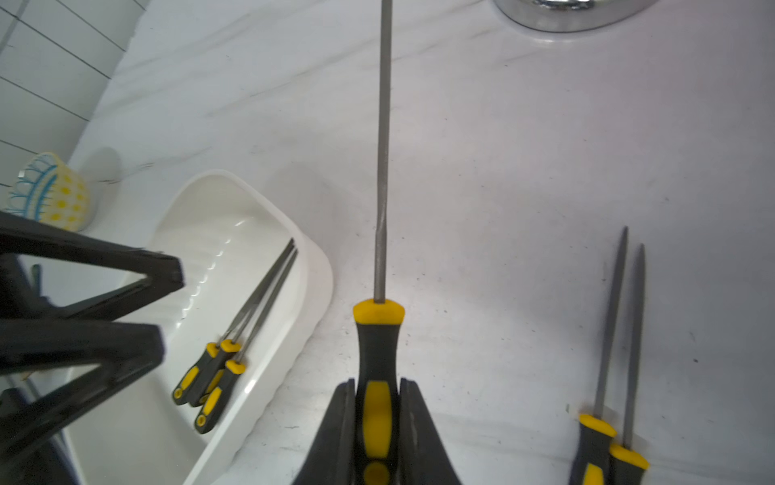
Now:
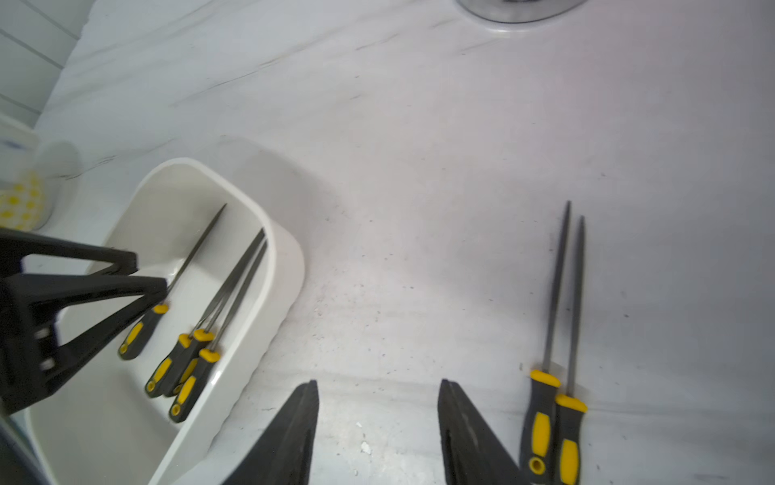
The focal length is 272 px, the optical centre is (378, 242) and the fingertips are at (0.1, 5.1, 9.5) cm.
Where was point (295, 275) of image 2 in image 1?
[324, 290]
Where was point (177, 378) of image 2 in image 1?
[204, 387]
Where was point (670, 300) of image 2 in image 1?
[750, 346]
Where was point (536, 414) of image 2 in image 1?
[586, 465]
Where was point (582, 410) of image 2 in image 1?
[642, 466]
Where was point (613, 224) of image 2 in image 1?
[677, 254]
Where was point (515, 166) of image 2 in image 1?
[563, 186]
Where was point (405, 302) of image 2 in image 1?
[438, 327]
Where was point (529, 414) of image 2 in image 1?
[578, 464]
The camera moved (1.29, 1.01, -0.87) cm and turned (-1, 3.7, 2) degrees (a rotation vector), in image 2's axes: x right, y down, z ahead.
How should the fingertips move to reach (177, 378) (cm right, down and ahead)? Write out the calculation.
In image 1: (204, 387)
Lens distortion: small
With the camera's turn undone = (204, 387) rotated by (1, -3.7, -2) degrees = (185, 394)
Shift in y = 394 − 378 = 16 px
Pixels from centre = 394 − 242 = 152 px
Depth = (focal length × move down − pixels from centre × move ahead) / shift = (272 × 1.01 − 152 × (-0.87)) / 16 = (274.72 − (-132.24)) / 16 = 406.96 / 16 = 25.4 cm
Right of the camera ≈ -18.8 cm
Down from the camera ≈ 11.9 cm
From the fingertips = (right, down, depth) − fingertips = (-18.8, 11.9, 25.4) − (0.1, 5.1, 9.5) = (-18.9, 6.8, 15.9) cm
If I closed now, would that point be between the fingertips? no
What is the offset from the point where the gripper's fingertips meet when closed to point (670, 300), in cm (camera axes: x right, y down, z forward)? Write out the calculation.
In image 1: (750, 346)
Lens distortion: small
With the camera's turn undone = (750, 346) rotated by (1, -3.7, -2) degrees = (705, 321)
Shift in x = 705 − 670 = 35 px
Pixels from centre = 705 − 378 = 327 px
Depth = (focal length × move right − pixels from centre × move ahead) / shift = (272 × 1.29 − 327 × (-0.87)) / 35 = (350.88 − (-284.49)) / 35 = 635.37 / 35 = 18.2 cm
Right of the camera ≈ 19.7 cm
Down from the camera ≈ 3.6 cm
From the fingertips = (right, down, depth) − fingertips = (19.7, 3.6, 18.2) − (0.1, 5.1, 9.5) = (19.6, -1.5, 8.7) cm
If I closed now, would that point be between the fingertips? no
